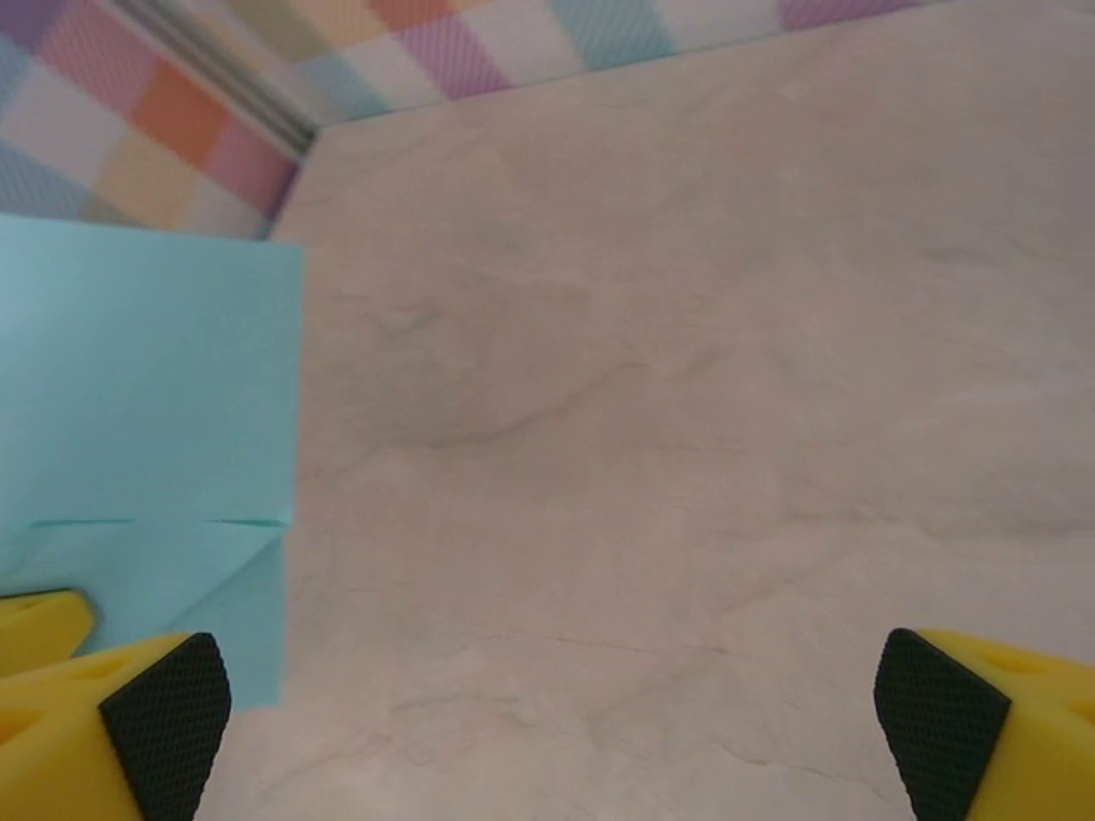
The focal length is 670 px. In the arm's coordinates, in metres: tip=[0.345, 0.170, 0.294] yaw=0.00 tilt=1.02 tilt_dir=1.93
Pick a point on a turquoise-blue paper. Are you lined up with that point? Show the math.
Turquoise-blue paper: at (149, 342)
Where the gripper would land if lowered straight down: (856, 720)
Error right in the image ≈ -0.156 m
Error up in the image ≈ 0.110 m
Image right, in the arm's axes = (cos(yaw), sin(yaw)) = (cos(0.00), sin(0.00)) = (1.000, 0.000)
Image up, in the arm's axes = (-sin(yaw), cos(yaw)) = (0.000, 1.000)
Move = error right · image right + error up · image up = -0.156 · (1.000, 0.000) + 0.110 · (0.000, 1.000) = (-0.156, 0.110) m
Goal = tip + move = (0.345, 0.170) + (-0.156, 0.110) = (0.189, 0.280) m
Distance to move = √((-0.156)² + 0.110²) = 0.191 m
Lined up (within 0.02 m)? 0.191 ≥ 0.02, so no
